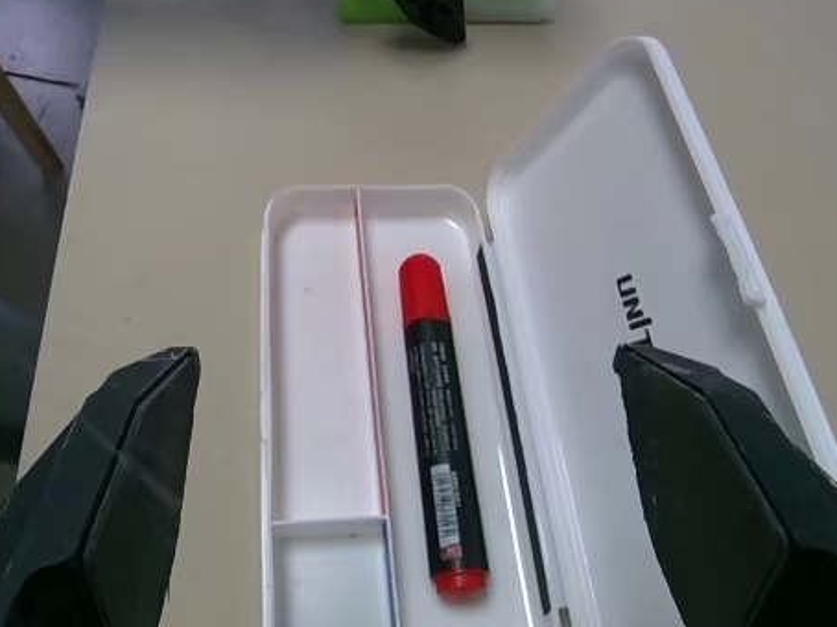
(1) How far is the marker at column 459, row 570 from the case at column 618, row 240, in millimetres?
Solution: I get 114mm.
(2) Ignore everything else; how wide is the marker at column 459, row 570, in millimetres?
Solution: Around 16mm across.
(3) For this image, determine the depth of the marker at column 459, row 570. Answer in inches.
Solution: Roughly 8.5in.
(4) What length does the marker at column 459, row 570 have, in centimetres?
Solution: About 12.3cm, I think.
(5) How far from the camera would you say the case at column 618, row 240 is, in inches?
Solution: Somewhere near 9.1in.
